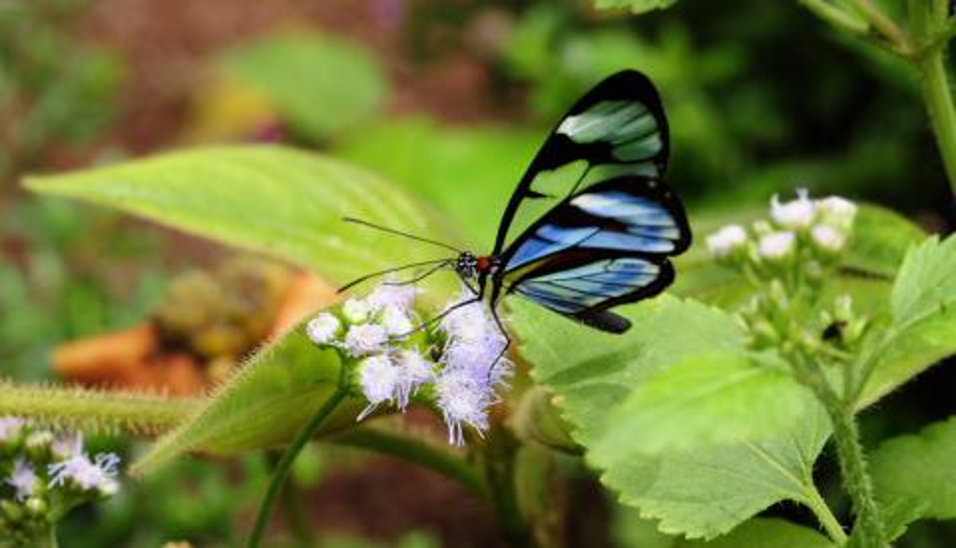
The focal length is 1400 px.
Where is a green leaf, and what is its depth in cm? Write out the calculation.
Position in the image: (269, 206)
Edges: (30, 178), (457, 242)
Apparent size = √((457 - 30)² + (242 - 178)²) = 432 px
True size ≈ 7.2 cm
Distance = focal length × true size / apparent size = 1400 × 7.2 / 432 = 23.3 cm
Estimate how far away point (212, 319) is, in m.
0.257
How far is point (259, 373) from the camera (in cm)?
17.4
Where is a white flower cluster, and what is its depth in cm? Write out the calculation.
Position in the image: (413, 367)
Edges: (319, 315), (506, 385)
Apparent size = √((506 - 319)² + (385 - 315)²) = 200 px
True size ≈ 2.5 cm
Distance = focal length × true size / apparent size = 1400 × 2.5 / 200 = 17.5 cm
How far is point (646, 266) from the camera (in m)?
0.180
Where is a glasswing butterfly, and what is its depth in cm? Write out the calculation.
Position in the image: (588, 214)
Edges: (504, 333), (660, 98)
Apparent size = √((660 - 504)² + (333 - 98)²) = 282 px
True size ≈ 3.7 cm
Distance = focal length × true size / apparent size = 1400 × 3.7 / 282 = 18.4 cm
